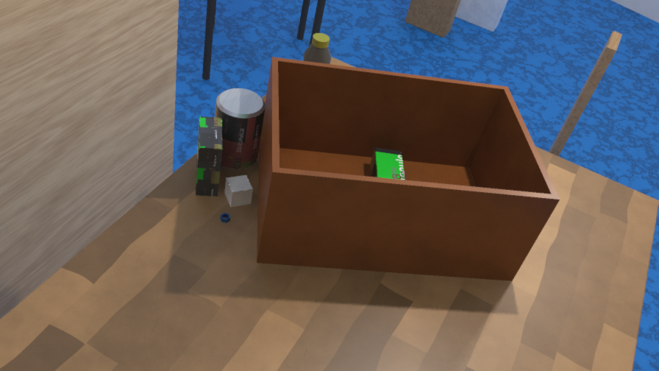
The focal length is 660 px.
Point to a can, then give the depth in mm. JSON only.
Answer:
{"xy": [240, 126], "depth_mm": 978}

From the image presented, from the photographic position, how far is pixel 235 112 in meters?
0.97

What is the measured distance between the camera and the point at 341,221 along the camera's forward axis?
0.86 metres

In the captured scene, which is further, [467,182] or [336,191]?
[467,182]

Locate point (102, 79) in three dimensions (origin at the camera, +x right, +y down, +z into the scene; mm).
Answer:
(-465, -216, 1342)

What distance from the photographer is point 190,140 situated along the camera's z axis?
220.4 cm

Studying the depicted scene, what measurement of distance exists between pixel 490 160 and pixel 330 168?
262 mm

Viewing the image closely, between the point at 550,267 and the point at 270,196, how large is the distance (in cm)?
46.9

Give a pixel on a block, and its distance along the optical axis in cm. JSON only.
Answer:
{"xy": [238, 191], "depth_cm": 96.1}

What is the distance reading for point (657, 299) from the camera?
206.3 cm

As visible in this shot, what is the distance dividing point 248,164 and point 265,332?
0.31m

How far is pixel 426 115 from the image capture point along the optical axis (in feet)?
3.51

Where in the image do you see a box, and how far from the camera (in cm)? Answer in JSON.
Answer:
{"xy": [209, 156], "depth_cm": 93.2}

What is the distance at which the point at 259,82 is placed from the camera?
2531 millimetres

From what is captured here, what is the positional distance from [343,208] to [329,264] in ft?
0.37

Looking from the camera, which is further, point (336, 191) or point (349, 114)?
point (349, 114)

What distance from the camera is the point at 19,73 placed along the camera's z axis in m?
1.12

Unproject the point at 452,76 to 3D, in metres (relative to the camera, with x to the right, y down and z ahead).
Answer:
(0.534, -0.473, 2.840)

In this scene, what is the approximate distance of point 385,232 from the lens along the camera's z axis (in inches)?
34.76
